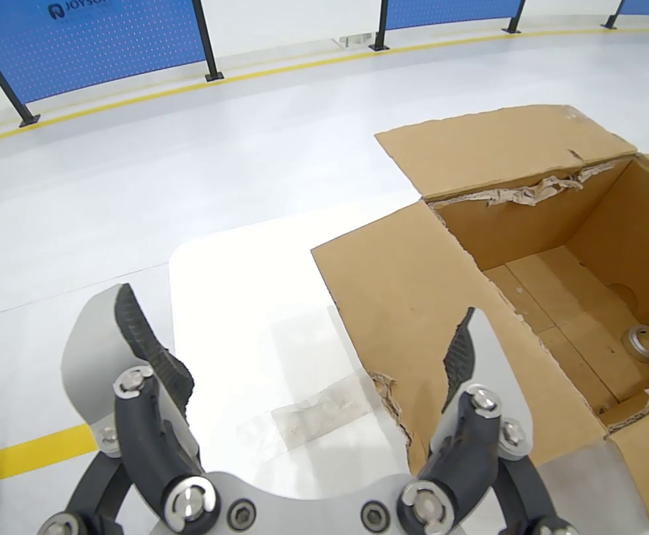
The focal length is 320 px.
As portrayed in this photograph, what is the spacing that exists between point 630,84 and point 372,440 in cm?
354.7

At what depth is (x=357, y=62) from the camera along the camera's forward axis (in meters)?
2.60

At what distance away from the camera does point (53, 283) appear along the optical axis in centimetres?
121.5

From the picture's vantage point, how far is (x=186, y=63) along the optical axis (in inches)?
93.32

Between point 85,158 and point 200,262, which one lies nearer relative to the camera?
point 200,262

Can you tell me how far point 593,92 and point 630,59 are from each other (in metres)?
1.13

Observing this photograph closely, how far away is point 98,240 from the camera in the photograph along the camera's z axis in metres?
1.37

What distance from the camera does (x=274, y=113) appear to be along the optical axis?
2.10 m

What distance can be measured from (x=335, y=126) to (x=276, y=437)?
6.457 feet

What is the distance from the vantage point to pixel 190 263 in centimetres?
47.3

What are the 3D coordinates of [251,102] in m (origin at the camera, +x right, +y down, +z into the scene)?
(-0.499, -1.124, 2.199)

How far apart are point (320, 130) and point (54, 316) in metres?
1.66

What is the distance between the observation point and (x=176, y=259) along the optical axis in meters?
0.47

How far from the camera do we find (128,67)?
7.323 feet

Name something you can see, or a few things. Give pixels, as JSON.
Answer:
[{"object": "metal ring", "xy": [643, 342]}]

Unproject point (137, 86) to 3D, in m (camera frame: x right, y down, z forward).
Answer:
(-1.397, -1.368, 2.343)

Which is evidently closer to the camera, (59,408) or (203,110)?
(59,408)

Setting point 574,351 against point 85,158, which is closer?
point 574,351
